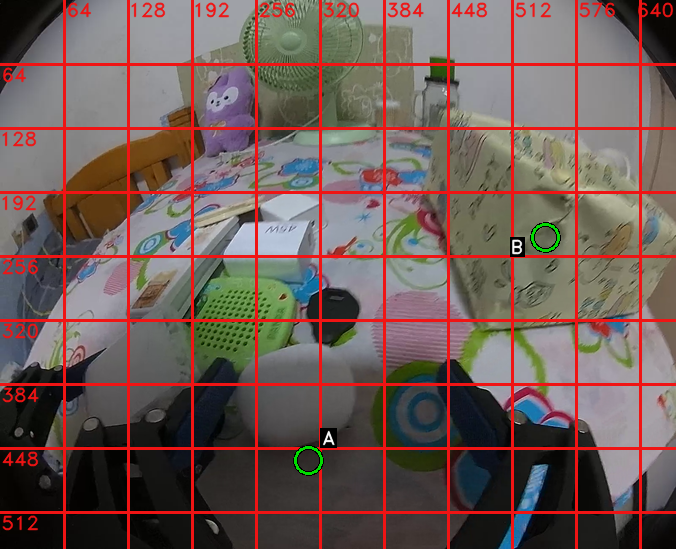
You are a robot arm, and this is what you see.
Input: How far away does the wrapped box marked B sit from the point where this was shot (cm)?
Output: 7.8 centimetres
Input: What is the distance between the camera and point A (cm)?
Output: 9.7 centimetres
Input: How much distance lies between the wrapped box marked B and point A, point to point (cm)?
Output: 13.8 centimetres
